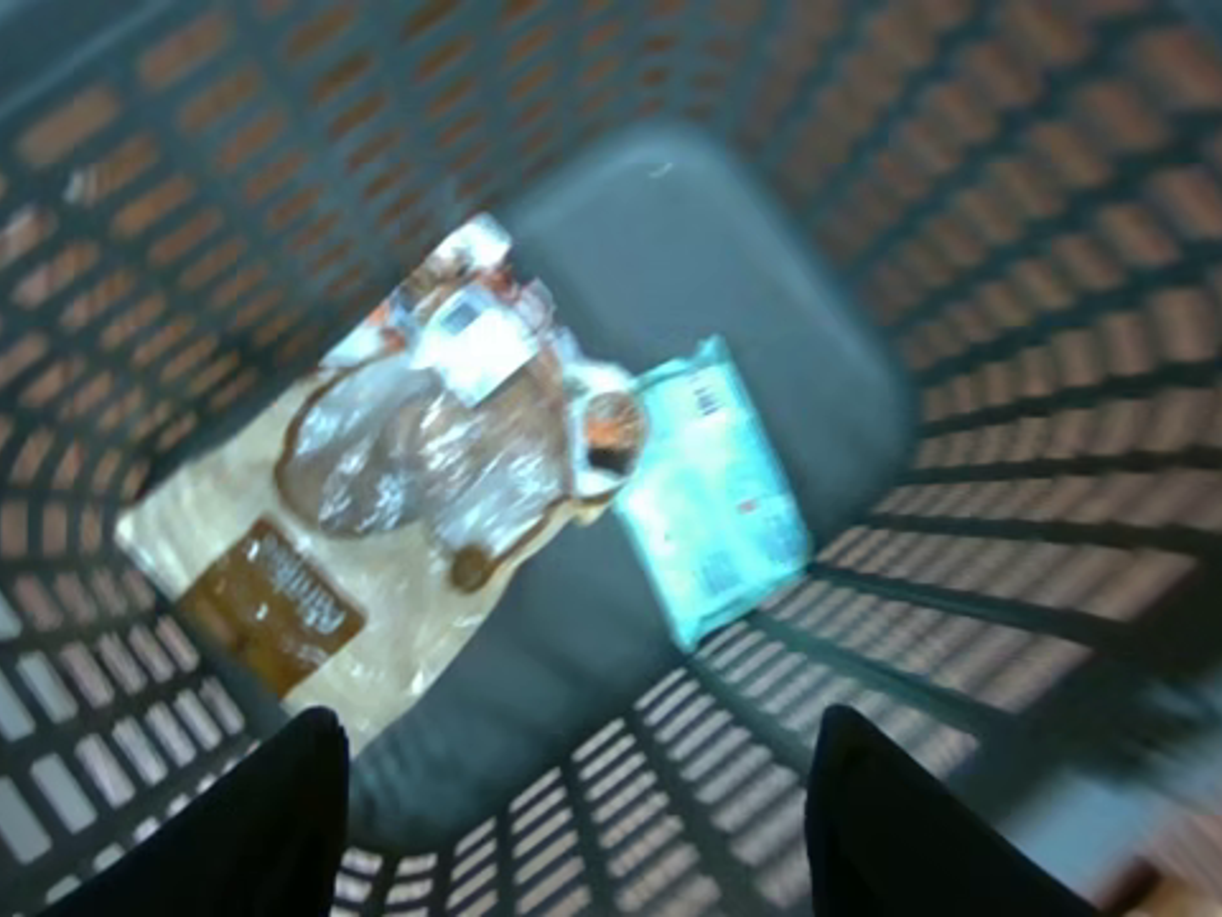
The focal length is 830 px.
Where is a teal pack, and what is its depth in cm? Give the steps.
Location: (706, 508)
Opposite edges: (645, 374), (753, 608)
Apparent size = sqrt((753 - 645)^2 + (608 - 374)^2) = 258 px
Physical size: about 12.3 cm
Distance from the camera = focal length * physical size / apparent size = 830 * 12.3 / 258 = 39.6 cm
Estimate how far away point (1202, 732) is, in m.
0.16
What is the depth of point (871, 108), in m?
0.32
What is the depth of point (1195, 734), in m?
0.16
